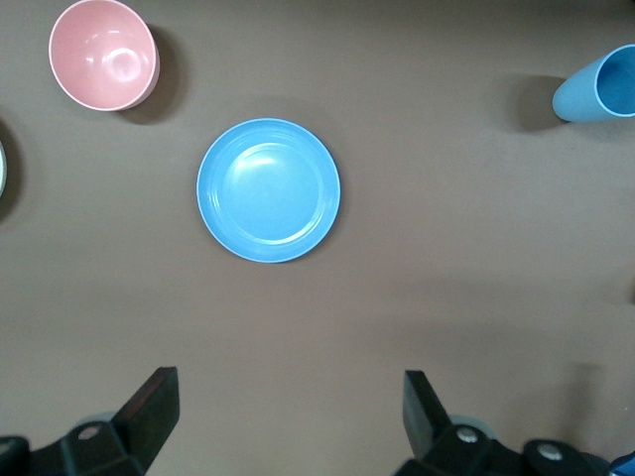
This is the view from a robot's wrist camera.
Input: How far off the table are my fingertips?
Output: About 406 millimeters
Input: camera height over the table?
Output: About 559 millimeters
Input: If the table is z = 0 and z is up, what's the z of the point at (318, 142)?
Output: About 21 millimeters
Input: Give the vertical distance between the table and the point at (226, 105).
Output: About 0 millimeters
